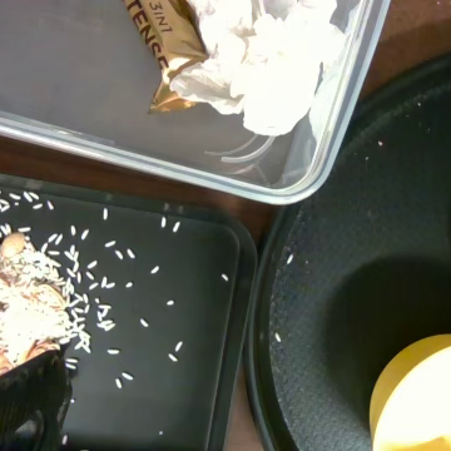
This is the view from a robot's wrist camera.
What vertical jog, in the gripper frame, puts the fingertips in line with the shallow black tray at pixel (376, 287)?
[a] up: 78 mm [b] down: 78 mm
[b] down: 78 mm
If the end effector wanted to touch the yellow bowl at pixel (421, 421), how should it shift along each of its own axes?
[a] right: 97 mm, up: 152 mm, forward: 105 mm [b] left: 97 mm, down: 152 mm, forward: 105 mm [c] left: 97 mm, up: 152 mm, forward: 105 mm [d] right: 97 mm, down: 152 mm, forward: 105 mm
[d] right: 97 mm, down: 152 mm, forward: 105 mm
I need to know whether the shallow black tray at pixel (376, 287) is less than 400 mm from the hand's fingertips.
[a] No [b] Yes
[b] Yes
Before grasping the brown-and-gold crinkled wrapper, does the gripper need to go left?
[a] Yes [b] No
[a] Yes
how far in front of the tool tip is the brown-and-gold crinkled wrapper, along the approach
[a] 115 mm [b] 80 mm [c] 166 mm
[c] 166 mm
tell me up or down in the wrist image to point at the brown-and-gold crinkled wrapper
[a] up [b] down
[a] up
